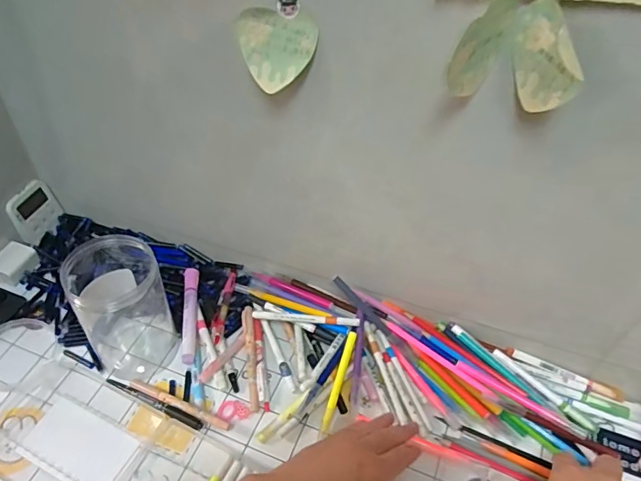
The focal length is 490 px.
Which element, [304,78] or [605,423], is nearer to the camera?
[304,78]

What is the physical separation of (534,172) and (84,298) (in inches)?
18.52

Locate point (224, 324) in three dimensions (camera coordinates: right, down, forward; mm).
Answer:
(-125, 109, 610)

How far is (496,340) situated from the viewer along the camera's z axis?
59.0cm

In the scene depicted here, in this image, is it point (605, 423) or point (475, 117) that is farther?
point (605, 423)

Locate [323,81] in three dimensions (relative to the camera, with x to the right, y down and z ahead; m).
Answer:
(0.000, -0.140, 0.468)

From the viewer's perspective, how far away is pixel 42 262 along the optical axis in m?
0.682

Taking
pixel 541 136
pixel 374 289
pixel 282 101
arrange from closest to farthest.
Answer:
1. pixel 541 136
2. pixel 282 101
3. pixel 374 289

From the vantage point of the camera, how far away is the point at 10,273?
0.646 meters

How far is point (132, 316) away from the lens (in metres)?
0.614

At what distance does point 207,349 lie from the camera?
58.5cm

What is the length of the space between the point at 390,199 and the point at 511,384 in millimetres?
248

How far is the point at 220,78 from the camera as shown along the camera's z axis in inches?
20.05

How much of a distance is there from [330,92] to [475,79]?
12.7cm

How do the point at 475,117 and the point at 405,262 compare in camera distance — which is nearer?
the point at 475,117

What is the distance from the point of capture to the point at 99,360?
0.566 m

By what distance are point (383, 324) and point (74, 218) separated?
500 millimetres

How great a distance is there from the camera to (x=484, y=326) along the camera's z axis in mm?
587

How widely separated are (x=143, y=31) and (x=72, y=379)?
399 millimetres

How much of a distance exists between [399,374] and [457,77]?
0.330 metres

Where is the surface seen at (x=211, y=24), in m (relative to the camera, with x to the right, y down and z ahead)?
(-0.104, -0.196, 0.476)

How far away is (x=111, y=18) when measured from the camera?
52.0 cm

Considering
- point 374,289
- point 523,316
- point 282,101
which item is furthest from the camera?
point 374,289
